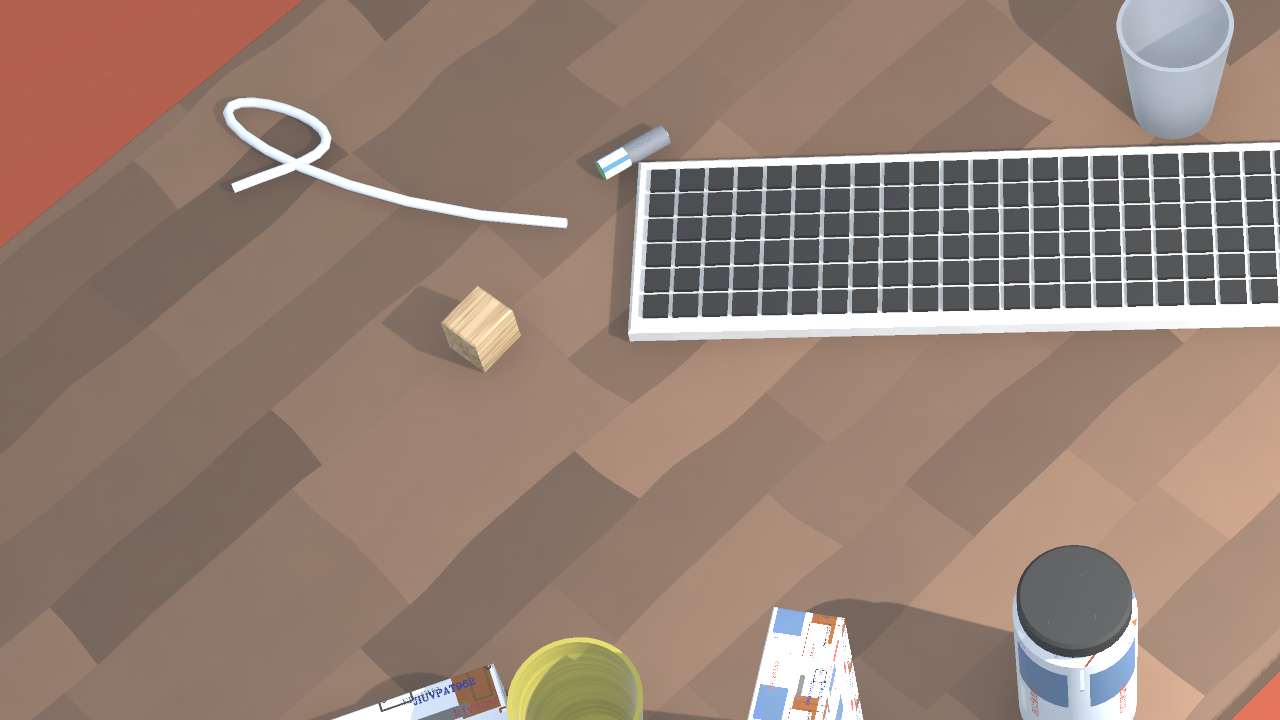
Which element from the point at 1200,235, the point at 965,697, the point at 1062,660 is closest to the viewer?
the point at 1062,660

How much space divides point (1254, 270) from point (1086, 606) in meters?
0.335

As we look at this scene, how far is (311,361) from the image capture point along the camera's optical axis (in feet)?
6.457

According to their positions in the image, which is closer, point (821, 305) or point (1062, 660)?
point (1062, 660)

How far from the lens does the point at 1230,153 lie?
1931 mm

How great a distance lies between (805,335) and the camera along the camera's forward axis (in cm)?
192.2

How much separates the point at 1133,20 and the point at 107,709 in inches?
30.38

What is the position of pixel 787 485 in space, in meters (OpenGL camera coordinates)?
(0.091, -0.077, -1.876)

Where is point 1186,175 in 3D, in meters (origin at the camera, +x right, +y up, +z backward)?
(0.347, 0.117, -1.929)

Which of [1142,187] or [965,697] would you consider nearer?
[965,697]

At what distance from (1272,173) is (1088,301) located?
149 mm

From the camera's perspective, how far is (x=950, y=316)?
1.903m

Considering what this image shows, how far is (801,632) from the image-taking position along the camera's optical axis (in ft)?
5.384

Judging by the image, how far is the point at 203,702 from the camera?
1.856 meters

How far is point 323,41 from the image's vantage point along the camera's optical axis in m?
2.096

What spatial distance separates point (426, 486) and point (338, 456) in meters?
0.063

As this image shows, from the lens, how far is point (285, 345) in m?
1.977
